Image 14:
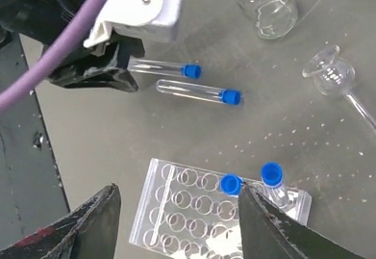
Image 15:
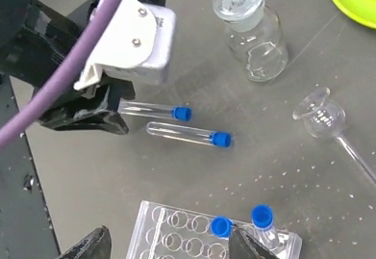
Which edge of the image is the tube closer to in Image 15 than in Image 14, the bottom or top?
bottom
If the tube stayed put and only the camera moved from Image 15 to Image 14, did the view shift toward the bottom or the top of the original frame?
the bottom
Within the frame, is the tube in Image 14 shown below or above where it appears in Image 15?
above
